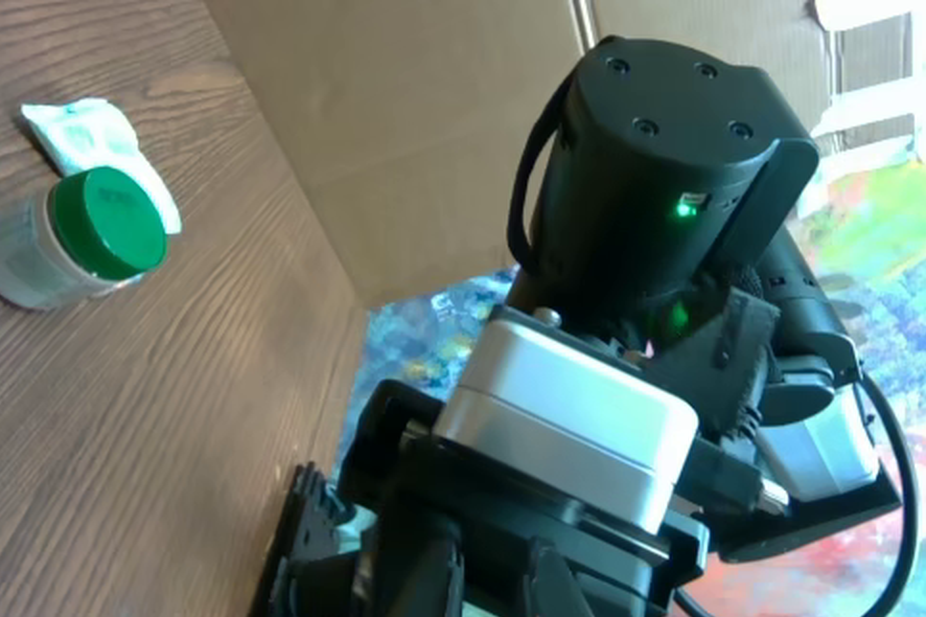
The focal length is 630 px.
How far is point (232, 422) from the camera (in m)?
0.554
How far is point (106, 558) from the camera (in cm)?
38.3
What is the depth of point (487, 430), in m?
0.104
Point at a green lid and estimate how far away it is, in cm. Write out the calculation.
Position in the image: (104, 213)
Opposite edges: (90, 171), (125, 278)
Size in pixels = sqrt((125 - 90)^2 + (278 - 171)^2) = 113 px
True size: about 6.3 cm
Distance from the camera = focal length * true size / size in pixels = 630 * 6.3 / 113 = 35.1 cm
